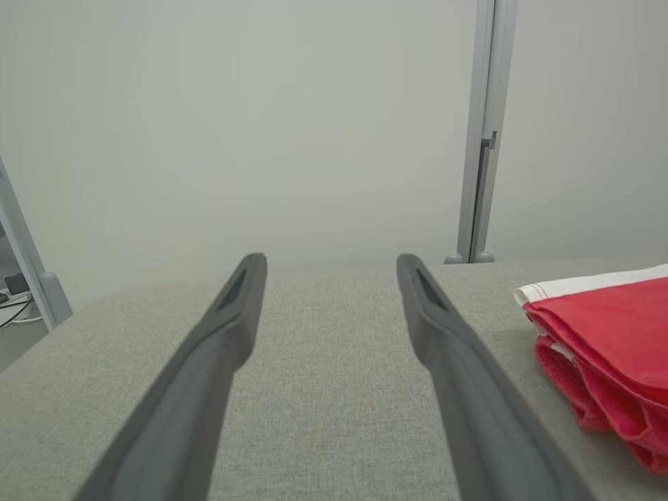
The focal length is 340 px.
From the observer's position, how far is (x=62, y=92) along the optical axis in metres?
0.650

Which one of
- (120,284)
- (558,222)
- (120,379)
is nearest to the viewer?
(120,379)

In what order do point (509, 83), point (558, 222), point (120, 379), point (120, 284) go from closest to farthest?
1. point (120, 379)
2. point (509, 83)
3. point (558, 222)
4. point (120, 284)

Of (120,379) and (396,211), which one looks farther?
(396,211)

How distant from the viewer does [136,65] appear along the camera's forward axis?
2.057ft

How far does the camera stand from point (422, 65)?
0.610m

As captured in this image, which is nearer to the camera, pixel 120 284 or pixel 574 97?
pixel 574 97

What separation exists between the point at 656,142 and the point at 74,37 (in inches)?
45.32

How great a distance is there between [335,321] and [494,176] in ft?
1.723

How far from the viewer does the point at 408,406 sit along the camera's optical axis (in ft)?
0.840

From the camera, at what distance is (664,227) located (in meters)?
0.729

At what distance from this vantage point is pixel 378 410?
0.256 m

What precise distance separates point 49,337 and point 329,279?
1.150 feet

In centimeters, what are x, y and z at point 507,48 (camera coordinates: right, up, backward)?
(31.5, 36.7, -59.3)

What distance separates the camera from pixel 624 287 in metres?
0.265

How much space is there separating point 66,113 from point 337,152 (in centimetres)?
54.7

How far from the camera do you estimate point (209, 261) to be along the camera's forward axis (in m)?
0.802

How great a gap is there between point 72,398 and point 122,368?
0.043 m

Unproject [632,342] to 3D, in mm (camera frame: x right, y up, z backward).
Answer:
(198, -61, -219)

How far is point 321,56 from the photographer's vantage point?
61.1 centimetres

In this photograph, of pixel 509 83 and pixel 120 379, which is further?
pixel 509 83

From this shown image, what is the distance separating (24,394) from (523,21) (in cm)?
86.5

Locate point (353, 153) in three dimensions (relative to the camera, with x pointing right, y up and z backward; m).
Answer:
(0.040, 0.197, -0.683)
